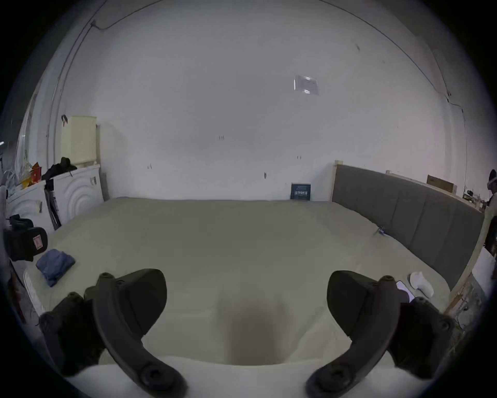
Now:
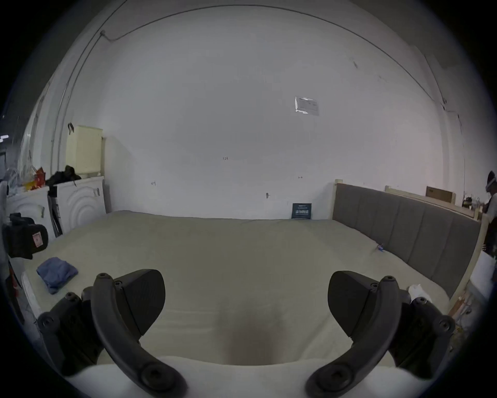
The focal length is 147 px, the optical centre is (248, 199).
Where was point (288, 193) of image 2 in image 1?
[286, 173]
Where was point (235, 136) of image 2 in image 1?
[232, 115]
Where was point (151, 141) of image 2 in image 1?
[146, 124]
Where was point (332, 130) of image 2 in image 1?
[333, 110]
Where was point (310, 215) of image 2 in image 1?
[309, 196]
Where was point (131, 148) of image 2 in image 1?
[126, 133]
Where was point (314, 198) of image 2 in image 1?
[313, 179]
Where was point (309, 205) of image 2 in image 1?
[308, 186]
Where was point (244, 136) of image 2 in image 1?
[241, 115]
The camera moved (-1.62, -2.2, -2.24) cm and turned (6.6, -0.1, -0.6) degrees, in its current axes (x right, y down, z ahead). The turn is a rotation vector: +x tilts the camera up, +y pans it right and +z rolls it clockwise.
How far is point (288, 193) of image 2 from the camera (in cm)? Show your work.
Match in image 1: (286, 173)
Lens distortion: small
With the camera's turn undone = (286, 173) rotated by (-6.6, 0.1, 0.6) degrees = (286, 191)
Parallax in x = 286 - 288 = -2 px, too small to triangulate
Estimated depth ≈ 119.0 cm
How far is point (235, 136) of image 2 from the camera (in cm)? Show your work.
Match in image 1: (232, 115)
Lens distortion: too large to triangulate
Estimated depth ≈ 108.9 cm
